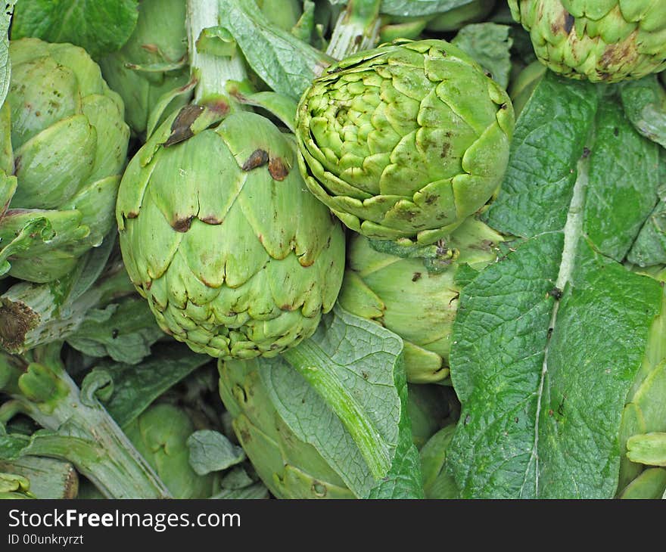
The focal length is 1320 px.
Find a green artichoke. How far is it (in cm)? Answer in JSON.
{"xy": [228, 237], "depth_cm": 53.4}
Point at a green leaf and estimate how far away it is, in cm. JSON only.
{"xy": [354, 393], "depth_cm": 59.0}
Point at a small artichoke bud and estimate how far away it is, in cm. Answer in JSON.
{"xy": [405, 140], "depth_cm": 51.1}
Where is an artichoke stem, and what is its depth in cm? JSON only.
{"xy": [91, 443], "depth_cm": 63.2}
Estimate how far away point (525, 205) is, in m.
0.58
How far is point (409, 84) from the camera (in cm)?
51.5
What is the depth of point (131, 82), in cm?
61.1
